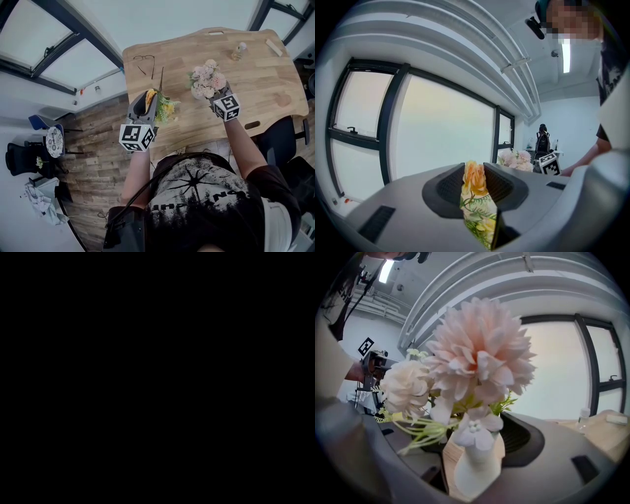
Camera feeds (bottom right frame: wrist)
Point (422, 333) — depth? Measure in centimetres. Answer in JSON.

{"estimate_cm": 135.6}

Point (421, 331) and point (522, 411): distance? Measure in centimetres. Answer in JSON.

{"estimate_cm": 230.0}

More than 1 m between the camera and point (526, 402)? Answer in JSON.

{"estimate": false}

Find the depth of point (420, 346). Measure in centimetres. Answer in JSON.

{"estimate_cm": 165.4}

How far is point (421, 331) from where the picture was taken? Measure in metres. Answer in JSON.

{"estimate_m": 1.295}

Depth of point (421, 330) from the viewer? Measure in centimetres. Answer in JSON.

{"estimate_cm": 128.2}

